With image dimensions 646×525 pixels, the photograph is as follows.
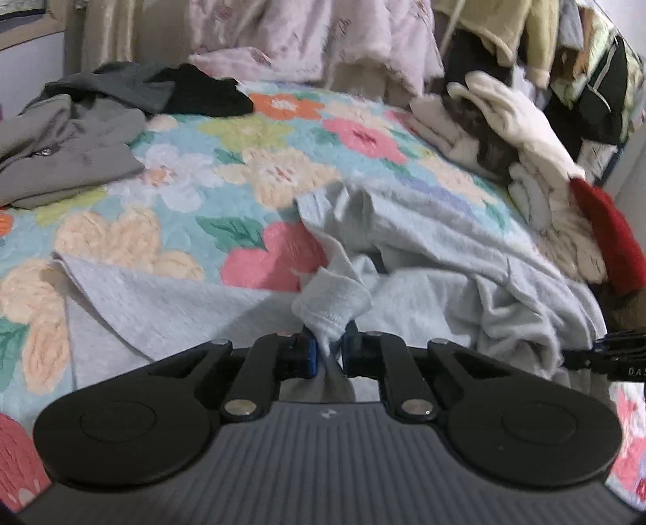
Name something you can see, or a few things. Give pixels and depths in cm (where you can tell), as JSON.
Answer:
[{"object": "pink quilt", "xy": [306, 36], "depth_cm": 68.7}, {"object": "light grey garment", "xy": [424, 258]}, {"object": "flowered bedspread", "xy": [250, 161], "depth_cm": 36.4}]

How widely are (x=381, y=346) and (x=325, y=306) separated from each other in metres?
0.050

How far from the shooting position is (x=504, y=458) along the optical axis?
4.0 centimetres

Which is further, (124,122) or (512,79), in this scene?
(512,79)

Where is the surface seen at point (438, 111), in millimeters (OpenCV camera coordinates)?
(269, -335, 641)

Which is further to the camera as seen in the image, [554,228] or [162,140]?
[554,228]

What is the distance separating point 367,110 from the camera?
26.93 inches

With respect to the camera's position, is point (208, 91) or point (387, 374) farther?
point (208, 91)

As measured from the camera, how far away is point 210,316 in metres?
0.174

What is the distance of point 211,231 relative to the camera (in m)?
0.250

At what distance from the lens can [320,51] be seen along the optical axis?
73.0cm

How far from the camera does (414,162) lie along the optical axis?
51.0cm

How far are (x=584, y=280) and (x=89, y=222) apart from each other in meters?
0.702

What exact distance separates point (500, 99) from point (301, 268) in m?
0.595

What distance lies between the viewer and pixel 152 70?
512mm

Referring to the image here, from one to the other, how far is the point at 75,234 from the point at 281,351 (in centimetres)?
23.6

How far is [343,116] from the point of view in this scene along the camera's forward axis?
0.591 m

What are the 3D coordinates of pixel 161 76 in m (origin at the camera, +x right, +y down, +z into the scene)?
(-0.346, -0.362, 0.484)
